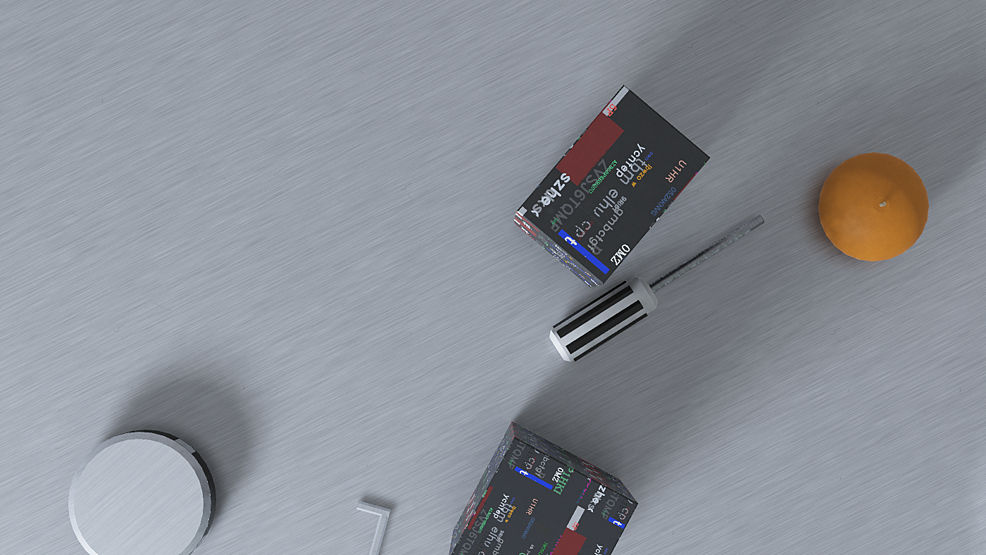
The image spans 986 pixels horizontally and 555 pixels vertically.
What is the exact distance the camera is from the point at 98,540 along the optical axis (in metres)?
1.442

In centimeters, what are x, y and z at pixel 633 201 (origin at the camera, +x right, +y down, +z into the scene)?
(7.6, -4.1, 131.2)

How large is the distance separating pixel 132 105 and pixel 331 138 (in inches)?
4.85

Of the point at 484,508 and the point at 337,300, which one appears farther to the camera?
the point at 337,300

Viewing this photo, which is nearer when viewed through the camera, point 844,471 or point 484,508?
point 484,508

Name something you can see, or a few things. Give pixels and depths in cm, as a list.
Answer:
- box [610,188]: 131.2 cm
- screwdriver [626,304]: 145.5 cm

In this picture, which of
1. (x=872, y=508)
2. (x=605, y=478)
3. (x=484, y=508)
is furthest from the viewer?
(x=872, y=508)

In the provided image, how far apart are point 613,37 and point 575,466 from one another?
296mm

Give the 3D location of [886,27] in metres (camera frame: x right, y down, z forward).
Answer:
(0.240, -0.152, 1.481)

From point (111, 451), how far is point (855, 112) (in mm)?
493

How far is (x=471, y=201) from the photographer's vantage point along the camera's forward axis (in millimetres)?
1480

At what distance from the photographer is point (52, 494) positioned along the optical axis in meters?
1.477

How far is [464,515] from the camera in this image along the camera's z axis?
1.416 meters

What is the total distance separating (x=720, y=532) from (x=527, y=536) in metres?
0.224

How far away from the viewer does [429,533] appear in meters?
1.477

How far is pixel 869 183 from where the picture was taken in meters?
1.422

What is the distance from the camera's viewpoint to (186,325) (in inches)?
58.22

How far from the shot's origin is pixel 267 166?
1.480 metres
